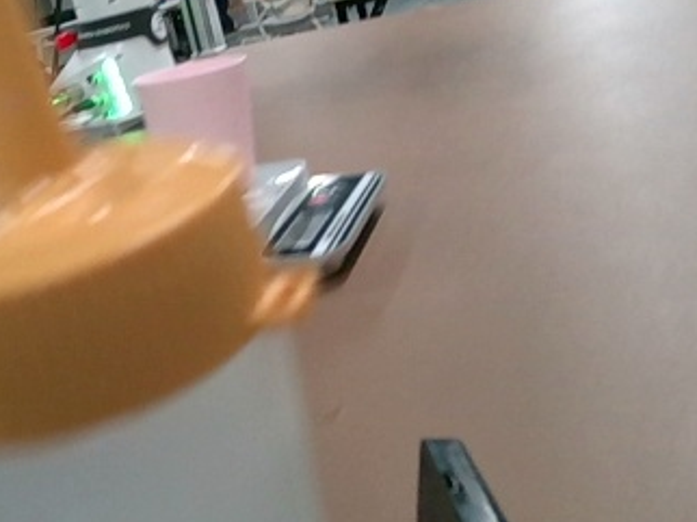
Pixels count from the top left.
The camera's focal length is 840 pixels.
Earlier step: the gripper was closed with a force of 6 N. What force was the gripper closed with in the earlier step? The gripper was closed with a force of 6 N.
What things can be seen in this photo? Orange plastic object, pink cup, stack of flat items, tabletop, glowing green light
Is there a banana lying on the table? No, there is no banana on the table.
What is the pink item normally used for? Holding drinks
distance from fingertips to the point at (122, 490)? approx. 3.7 centimeters
